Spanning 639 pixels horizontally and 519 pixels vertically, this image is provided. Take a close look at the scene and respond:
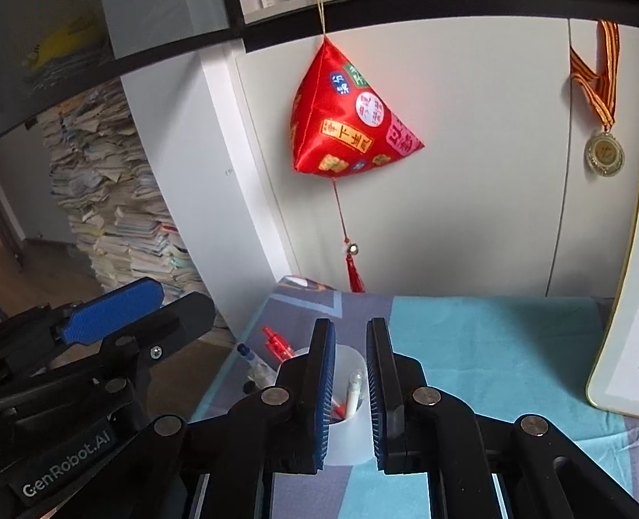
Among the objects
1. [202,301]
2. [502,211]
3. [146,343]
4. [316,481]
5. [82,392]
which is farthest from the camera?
[502,211]

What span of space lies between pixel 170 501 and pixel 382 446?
4.8 centimetres

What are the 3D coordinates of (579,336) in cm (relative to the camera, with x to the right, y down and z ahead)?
(27.1, 8.7, 29.1)

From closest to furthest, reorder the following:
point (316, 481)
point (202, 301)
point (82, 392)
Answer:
point (82, 392) < point (202, 301) < point (316, 481)

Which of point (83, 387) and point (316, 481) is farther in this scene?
point (316, 481)

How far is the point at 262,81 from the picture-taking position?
1.710 ft

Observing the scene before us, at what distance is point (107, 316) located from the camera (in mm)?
146

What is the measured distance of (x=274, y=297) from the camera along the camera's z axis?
470 millimetres

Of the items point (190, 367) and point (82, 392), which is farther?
point (190, 367)

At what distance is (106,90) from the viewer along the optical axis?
70.3 centimetres

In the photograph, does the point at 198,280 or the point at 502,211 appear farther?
the point at 198,280

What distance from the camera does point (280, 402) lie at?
0.079 metres

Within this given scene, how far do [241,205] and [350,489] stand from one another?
19.89 inches

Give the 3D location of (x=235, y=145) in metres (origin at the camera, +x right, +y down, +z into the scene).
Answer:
(-0.148, -0.195, 0.578)

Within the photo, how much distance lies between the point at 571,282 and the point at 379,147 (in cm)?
44.2

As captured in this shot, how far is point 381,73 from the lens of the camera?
44.6 centimetres

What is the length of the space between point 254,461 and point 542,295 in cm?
67.3

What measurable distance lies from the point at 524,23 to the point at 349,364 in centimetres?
45.7

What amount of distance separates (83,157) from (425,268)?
107.8 centimetres

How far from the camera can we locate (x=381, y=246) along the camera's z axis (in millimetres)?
644

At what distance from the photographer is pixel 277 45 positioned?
1.559 ft

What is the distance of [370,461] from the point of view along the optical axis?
0.267 meters

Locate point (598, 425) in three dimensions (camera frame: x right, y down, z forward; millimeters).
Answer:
(241, 155, 213)
